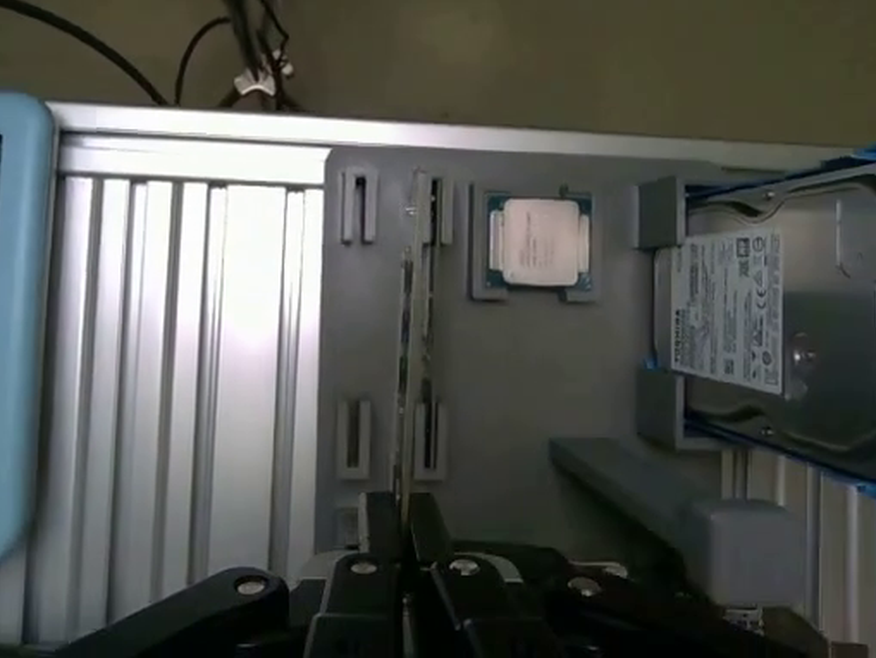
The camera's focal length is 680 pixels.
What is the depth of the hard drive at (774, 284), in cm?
26.1
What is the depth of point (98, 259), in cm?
33.9
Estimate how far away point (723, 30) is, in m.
1.268
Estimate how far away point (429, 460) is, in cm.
31.9
